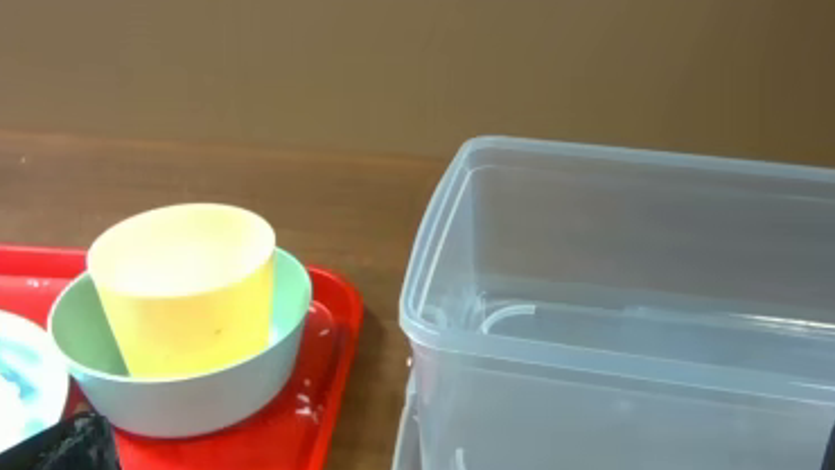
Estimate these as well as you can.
**To open up the sideways distance to the yellow cup, should the arm shift left or right as seen by the wrist camera?**
right

**Which side of the frame, left or right, is free of the yellow cup?**
right

